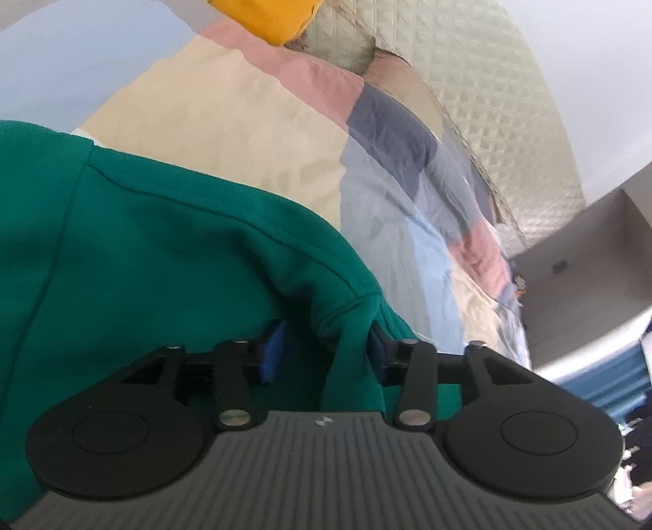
Looking at this photo, is the surface at (549,415) or the surface at (531,234) farther from where the picture was taken?
surface at (531,234)
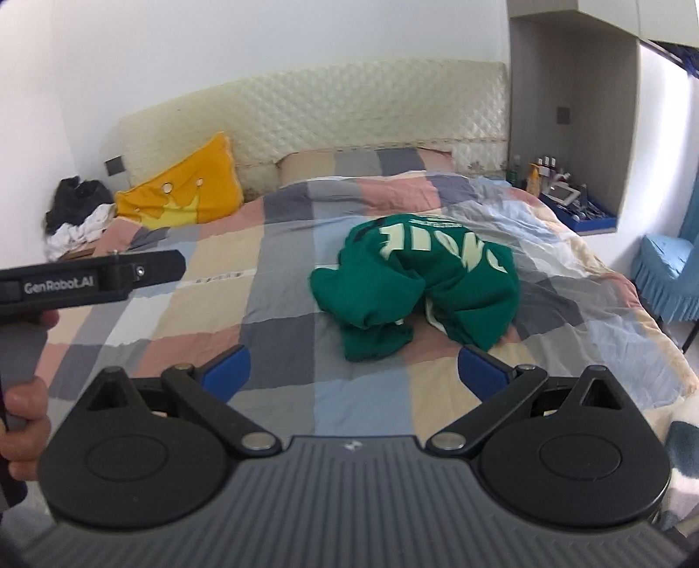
Looking at this photo, is the surface at (578,476) or the surface at (589,196) farther from where the picture was taken?
surface at (589,196)
